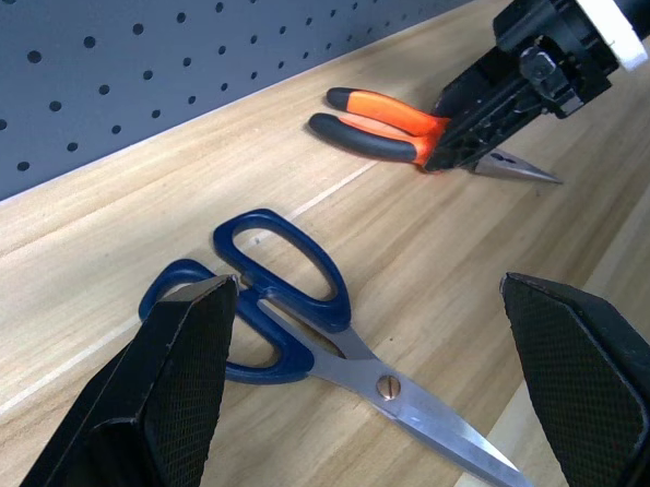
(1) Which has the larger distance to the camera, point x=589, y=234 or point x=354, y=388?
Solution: point x=589, y=234
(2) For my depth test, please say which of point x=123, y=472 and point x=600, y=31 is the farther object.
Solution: point x=600, y=31
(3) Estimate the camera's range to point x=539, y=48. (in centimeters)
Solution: 19.8 cm
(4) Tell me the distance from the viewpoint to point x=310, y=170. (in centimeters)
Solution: 25.5 cm
